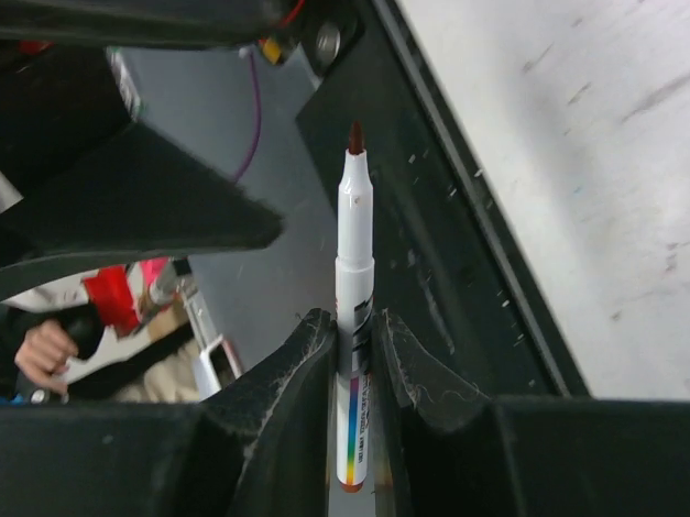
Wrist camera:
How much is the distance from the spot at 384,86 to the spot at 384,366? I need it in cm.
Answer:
Approx. 32.0 centimetres.
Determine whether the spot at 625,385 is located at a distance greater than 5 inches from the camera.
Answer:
Yes.
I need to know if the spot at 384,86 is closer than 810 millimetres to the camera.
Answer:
Yes.
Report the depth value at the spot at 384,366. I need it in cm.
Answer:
Approx. 9.8 centimetres.
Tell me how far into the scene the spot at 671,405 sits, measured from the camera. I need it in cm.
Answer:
Approx. 3.2 centimetres.
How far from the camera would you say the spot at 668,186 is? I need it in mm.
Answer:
Approx. 239 millimetres.
